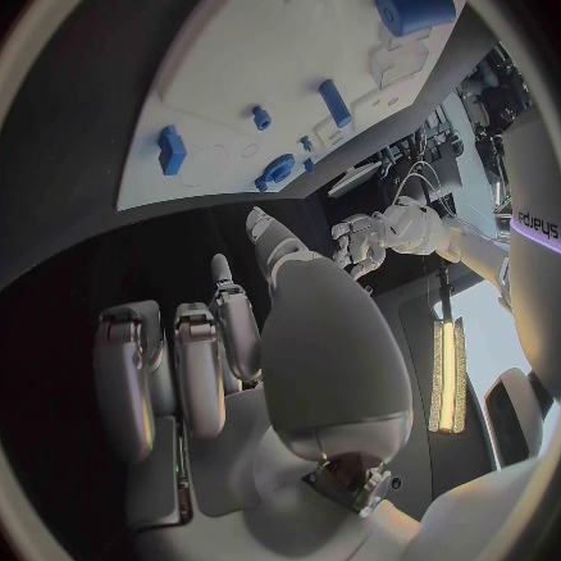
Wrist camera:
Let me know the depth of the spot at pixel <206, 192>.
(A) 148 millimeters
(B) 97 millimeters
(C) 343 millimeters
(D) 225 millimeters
(D) 225 millimeters
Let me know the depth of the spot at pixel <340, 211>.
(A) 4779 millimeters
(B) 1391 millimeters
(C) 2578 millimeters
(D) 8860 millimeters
(C) 2578 millimeters
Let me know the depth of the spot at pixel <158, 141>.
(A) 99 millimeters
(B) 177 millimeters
(A) 99 millimeters
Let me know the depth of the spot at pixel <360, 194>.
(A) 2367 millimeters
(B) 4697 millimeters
(A) 2367 millimeters
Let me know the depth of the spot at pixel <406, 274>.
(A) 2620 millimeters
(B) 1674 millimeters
(A) 2620 millimeters
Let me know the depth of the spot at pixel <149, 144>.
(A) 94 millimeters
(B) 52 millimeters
(A) 94 millimeters
